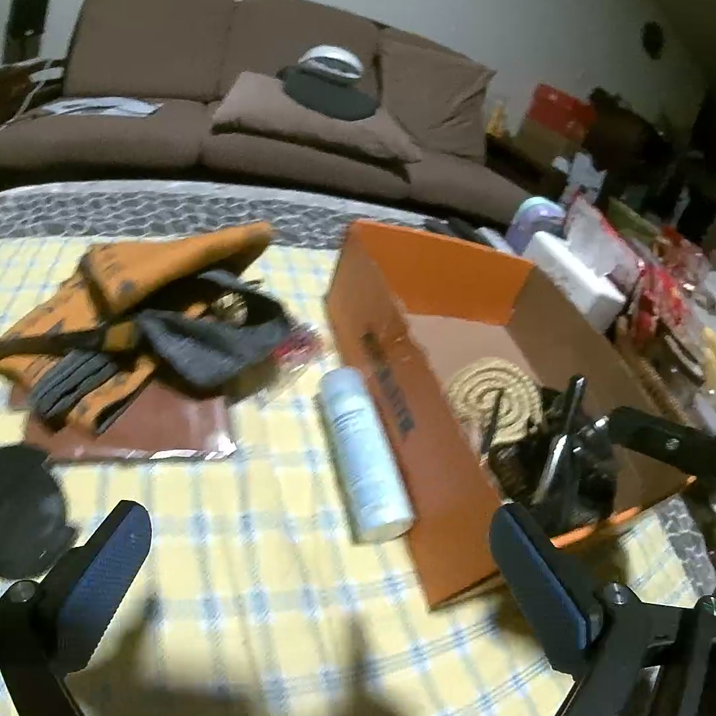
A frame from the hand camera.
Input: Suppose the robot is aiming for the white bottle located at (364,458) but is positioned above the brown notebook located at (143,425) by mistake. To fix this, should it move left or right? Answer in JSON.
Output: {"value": "right"}
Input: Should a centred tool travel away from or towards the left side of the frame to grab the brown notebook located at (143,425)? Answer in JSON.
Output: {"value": "towards"}
